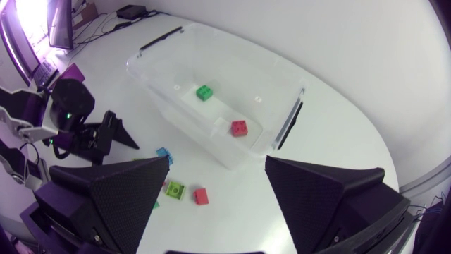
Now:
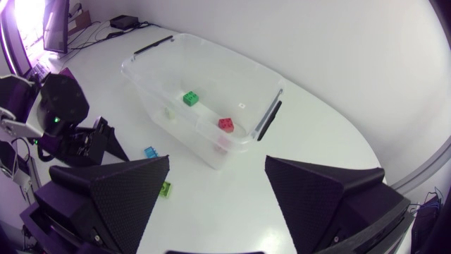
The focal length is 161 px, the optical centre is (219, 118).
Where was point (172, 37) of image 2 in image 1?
[181, 28]
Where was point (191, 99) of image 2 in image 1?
[204, 93]
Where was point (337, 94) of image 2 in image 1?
[355, 88]
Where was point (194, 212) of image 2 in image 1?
[207, 214]
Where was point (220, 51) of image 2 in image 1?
[235, 43]
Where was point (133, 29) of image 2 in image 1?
[141, 18]
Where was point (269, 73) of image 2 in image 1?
[289, 69]
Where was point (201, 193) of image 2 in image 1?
[214, 194]
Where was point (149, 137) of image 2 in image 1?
[161, 133]
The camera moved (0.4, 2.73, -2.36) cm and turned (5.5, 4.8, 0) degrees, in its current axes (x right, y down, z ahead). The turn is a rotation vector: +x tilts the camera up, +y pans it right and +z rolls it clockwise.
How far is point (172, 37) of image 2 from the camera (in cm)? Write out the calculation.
Same point in image 1: (181, 28)
Lens distortion: too large to triangulate
Depth by eye ≈ 33.2 cm
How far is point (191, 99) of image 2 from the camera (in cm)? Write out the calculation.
Same point in image 1: (204, 93)
Lens distortion: small
Without the rotation = (204, 93) rotated by (-5.5, -4.8, 0) degrees = (190, 108)
Disparity in y = 108 − 99 = 9 px, too small to triangulate
Depth by eye ≈ 43.0 cm
